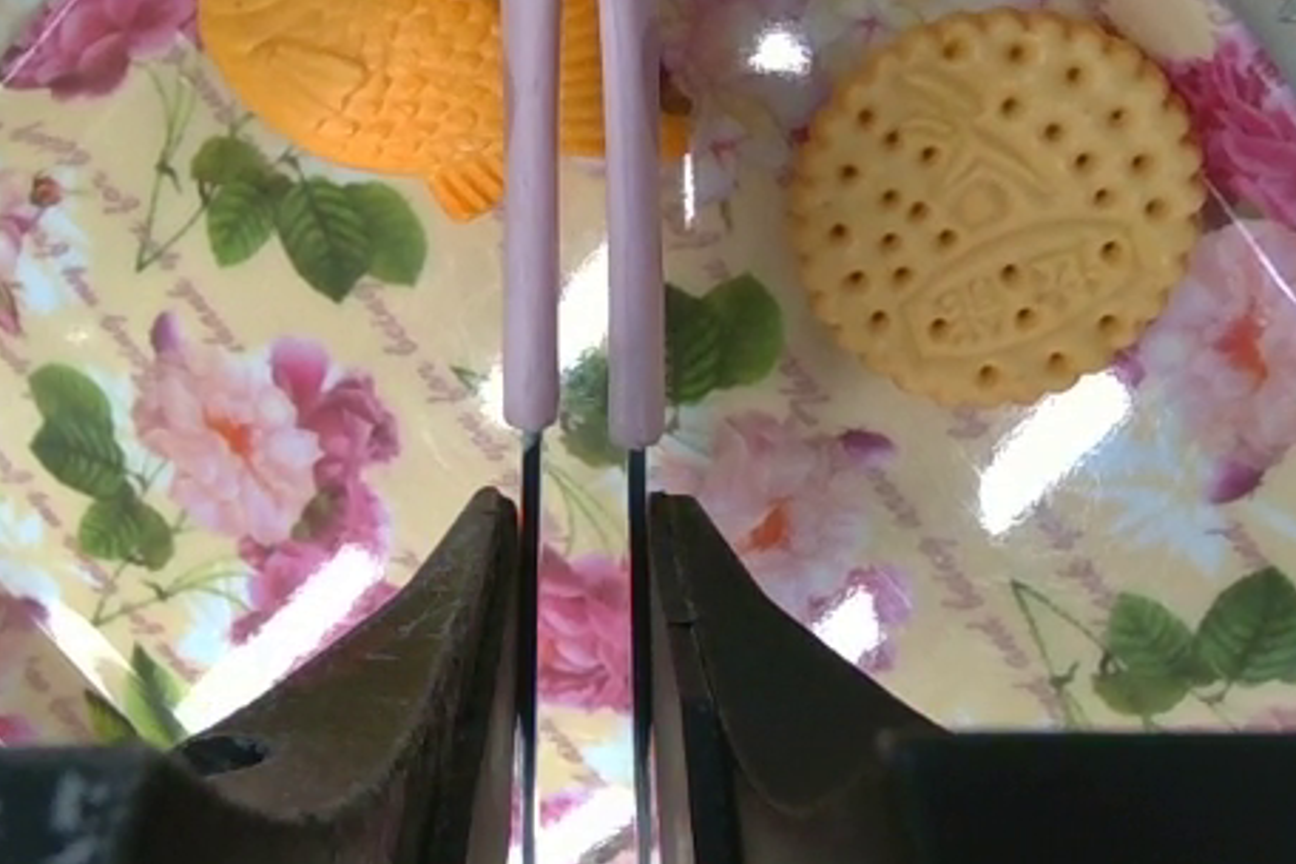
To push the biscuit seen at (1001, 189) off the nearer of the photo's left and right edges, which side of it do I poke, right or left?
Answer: Left
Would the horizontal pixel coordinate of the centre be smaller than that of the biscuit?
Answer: Yes
